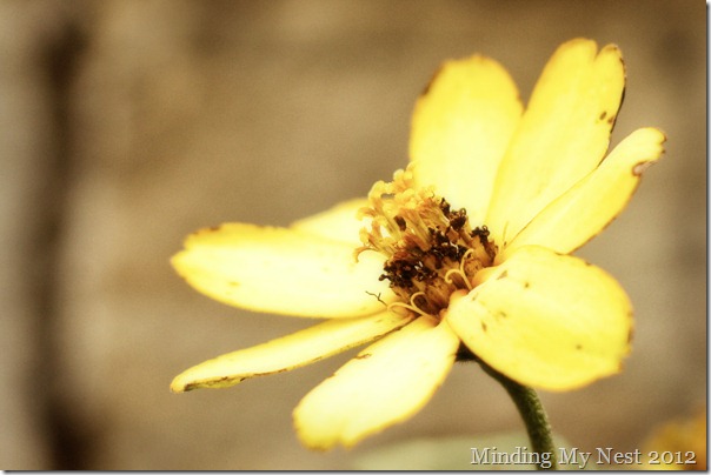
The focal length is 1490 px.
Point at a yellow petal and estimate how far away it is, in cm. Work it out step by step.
Location: (286, 352)
Edge pixels: (171, 387), (411, 319)
Size in the image = √((411 − 171)² + (387 − 319)²) = 249 px
Actual size ≈ 2.1 cm
Depth = focal length × actual size / size in the image = 1490 × 2.1 / 249 = 12.6 cm
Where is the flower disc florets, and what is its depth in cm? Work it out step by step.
Location: (423, 243)
Edge pixels: (376, 184), (459, 289)
Size in the image = √((459 − 376)² + (289 − 184)²) = 134 px
Actual size ≈ 1.2 cm
Depth = focal length × actual size / size in the image = 1490 × 1.2 / 134 = 13.3 cm
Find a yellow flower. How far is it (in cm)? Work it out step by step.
Location: (446, 251)
Edge pixels: (174, 388), (658, 131)
Size in the image = √((658 − 174)² + (388 − 131)²) = 548 px
Actual size ≈ 4.9 cm
Depth = focal length × actual size / size in the image = 1490 × 4.9 / 548 = 13.3 cm
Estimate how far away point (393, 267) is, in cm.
13.7
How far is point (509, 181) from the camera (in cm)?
13.8
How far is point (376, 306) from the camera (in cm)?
13.6
